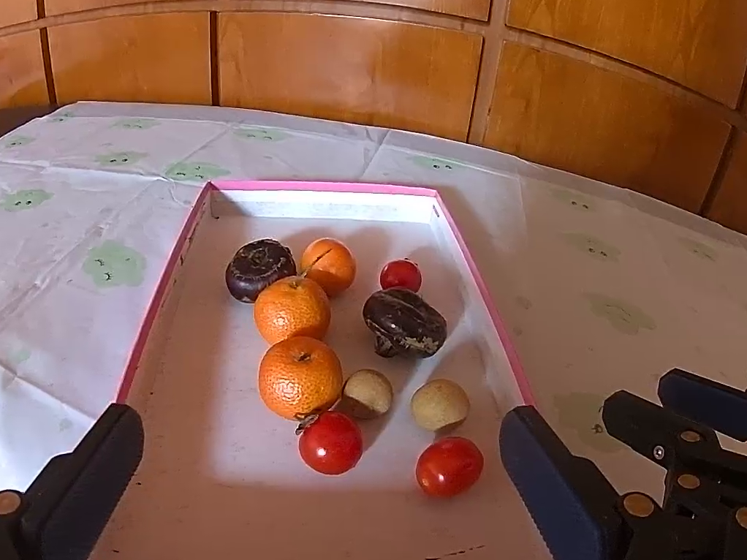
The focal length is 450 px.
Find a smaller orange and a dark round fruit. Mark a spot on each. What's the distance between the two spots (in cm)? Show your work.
Smaller orange: at (330, 264), depth ≈ 26.6 cm
Dark round fruit: at (264, 260), depth ≈ 26.9 cm
Gap in the image plane ≈ 3.9 cm
Depth gap = 26.9 - 26.6 = 0.3 cm
Total distance = sqrt(gap in the image plane^2 + depth gap^2) = sqrt(3.9^2 + 0.3^2) = 3.9 cm
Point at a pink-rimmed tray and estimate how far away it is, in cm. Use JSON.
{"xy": [220, 521], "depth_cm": 16.4}
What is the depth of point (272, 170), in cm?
42.7
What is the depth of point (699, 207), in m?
0.481
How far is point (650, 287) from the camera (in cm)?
32.7
